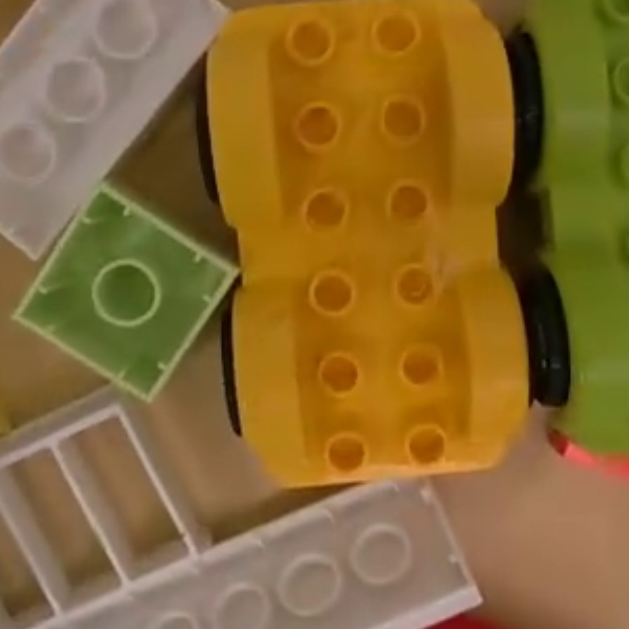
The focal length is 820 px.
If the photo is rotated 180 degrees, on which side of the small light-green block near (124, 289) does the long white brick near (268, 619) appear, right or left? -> Left.
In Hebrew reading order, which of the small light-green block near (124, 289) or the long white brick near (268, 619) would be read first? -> The long white brick.
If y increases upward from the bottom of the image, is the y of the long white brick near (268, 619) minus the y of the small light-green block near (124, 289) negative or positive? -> Negative.
